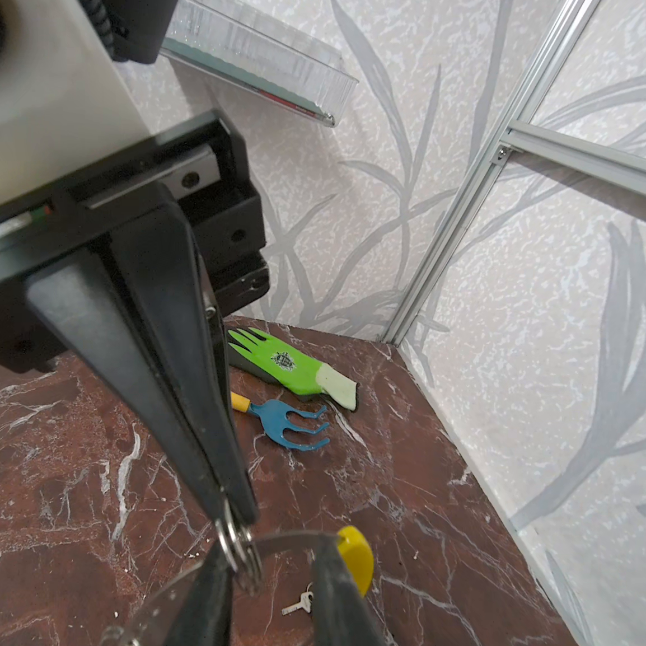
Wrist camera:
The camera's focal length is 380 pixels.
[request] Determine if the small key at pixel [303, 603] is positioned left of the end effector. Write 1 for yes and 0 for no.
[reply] 0
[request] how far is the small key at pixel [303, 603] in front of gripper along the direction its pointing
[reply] About 144 mm.
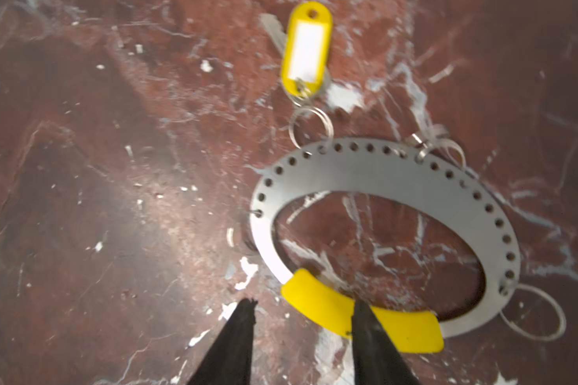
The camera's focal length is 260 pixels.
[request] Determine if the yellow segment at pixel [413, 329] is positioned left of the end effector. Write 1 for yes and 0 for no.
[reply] 0
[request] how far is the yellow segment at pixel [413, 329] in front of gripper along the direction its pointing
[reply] About 19 mm.
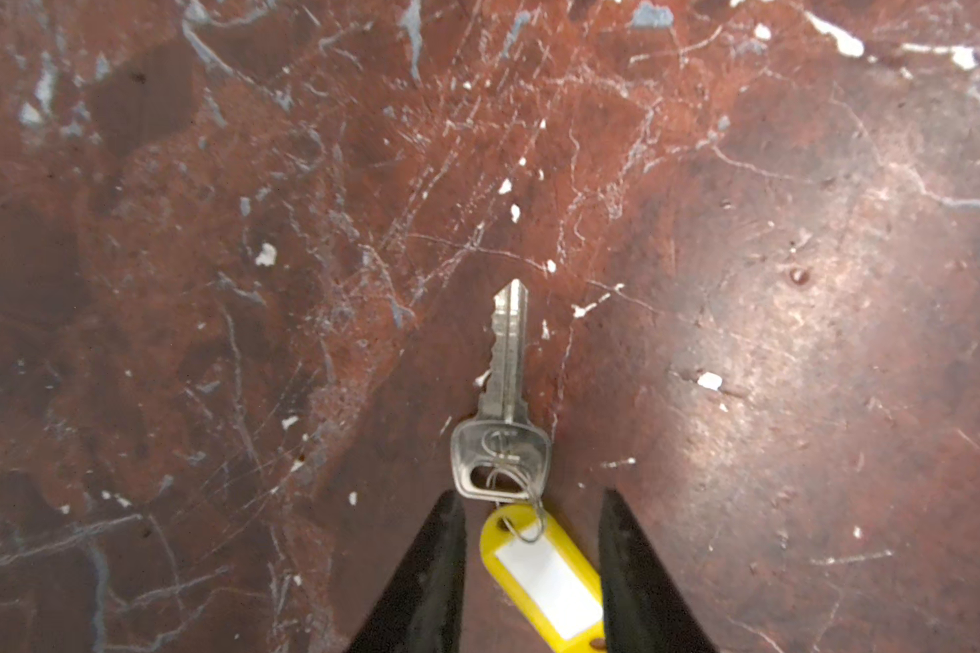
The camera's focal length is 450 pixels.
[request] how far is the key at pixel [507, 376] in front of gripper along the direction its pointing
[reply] About 26 mm.
